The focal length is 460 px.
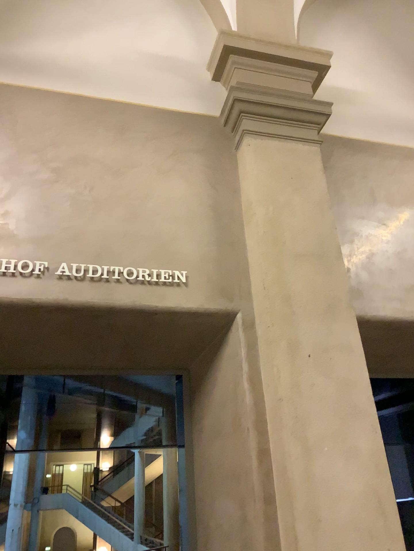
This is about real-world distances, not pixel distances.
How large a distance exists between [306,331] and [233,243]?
71cm

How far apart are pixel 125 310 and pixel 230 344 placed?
632mm

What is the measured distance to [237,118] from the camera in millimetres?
3082

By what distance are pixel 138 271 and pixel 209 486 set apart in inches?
49.5

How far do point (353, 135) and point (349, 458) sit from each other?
2434 mm

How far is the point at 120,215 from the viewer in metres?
2.70

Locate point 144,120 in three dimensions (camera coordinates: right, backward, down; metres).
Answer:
(-0.41, -3.10, -1.01)

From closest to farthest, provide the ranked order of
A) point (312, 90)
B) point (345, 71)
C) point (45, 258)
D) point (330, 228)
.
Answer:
point (45, 258) < point (330, 228) < point (312, 90) < point (345, 71)

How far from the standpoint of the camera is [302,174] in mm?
2984

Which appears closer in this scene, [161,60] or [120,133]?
[120,133]

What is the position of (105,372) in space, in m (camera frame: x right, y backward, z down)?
(-0.63, -2.91, 0.65)

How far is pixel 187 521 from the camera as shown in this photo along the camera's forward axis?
2.73 metres

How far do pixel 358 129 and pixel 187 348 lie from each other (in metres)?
2.22

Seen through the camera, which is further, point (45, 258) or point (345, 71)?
point (345, 71)

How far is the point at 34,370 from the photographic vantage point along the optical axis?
2.74 meters

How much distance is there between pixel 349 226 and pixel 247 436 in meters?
1.61

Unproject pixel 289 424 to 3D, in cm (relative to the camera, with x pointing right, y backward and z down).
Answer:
(40, -220, 74)

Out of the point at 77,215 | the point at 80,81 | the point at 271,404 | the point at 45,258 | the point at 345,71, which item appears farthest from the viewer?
the point at 345,71

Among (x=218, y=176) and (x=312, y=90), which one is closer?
(x=218, y=176)

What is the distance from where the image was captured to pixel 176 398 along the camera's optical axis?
116 inches

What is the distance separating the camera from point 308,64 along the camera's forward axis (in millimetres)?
3363

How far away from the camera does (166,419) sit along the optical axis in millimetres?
2930

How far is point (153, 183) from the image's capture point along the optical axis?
113 inches
